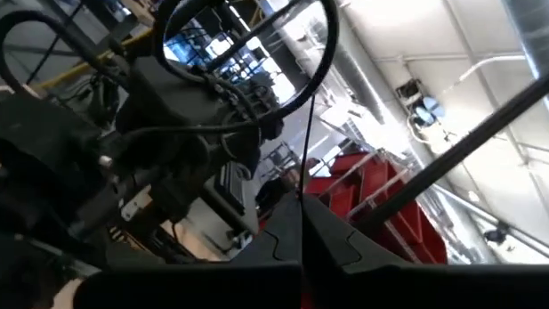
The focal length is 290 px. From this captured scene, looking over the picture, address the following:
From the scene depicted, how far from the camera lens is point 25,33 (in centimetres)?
230.0

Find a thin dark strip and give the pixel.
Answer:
(303, 163)

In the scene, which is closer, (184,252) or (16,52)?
(184,252)

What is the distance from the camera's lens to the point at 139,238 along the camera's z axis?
619mm

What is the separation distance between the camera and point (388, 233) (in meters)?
2.17

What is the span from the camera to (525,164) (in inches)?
121.85

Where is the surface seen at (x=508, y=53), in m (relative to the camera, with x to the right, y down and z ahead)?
(1.912, -0.821, 2.339)

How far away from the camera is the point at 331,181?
2.65 m

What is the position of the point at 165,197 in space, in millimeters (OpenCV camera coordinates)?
(-225, 89, 596)

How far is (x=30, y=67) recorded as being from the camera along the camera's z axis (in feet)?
6.86

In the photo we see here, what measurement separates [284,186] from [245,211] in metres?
2.50

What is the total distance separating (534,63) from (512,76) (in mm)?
901

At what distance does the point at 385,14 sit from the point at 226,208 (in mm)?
3194

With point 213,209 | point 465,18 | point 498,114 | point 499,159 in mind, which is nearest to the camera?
point 498,114

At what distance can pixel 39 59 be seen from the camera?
7.376 feet

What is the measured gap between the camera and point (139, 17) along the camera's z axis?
1.93 meters

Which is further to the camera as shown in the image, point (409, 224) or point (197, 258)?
point (409, 224)
